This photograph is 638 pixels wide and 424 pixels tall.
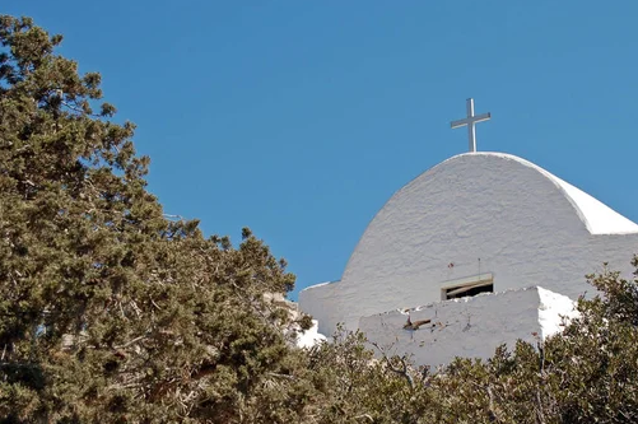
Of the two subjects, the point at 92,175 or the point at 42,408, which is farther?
the point at 92,175

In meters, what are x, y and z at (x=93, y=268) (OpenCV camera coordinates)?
(-1.82, 0.45, 15.52)

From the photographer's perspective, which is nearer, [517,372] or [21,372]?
[21,372]

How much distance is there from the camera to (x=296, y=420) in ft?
55.5

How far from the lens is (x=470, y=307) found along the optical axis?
2982 centimetres

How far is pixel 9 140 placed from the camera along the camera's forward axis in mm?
16681

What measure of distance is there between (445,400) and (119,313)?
4391 mm

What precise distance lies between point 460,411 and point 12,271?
5.25 m

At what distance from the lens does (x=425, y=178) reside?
37.8 metres

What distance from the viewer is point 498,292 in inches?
1260

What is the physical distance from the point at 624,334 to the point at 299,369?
3177 mm

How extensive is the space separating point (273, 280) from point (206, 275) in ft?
10.2

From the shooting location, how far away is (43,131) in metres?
17.6

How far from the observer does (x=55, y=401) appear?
1455cm

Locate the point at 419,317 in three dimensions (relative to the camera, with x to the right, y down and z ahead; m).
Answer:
(1.61, 1.69, 30.70)

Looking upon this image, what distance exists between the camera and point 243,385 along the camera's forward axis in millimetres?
16956

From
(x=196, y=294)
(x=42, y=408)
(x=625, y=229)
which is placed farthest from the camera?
(x=625, y=229)

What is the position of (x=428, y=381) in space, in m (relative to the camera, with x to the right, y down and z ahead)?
(1.26, 1.94, 22.02)

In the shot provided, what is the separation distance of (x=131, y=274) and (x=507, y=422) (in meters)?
3.99

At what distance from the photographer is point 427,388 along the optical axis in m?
19.1

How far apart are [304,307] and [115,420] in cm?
2280

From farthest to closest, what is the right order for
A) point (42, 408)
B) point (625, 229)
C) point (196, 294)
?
1. point (625, 229)
2. point (196, 294)
3. point (42, 408)

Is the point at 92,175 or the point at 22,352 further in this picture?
the point at 92,175
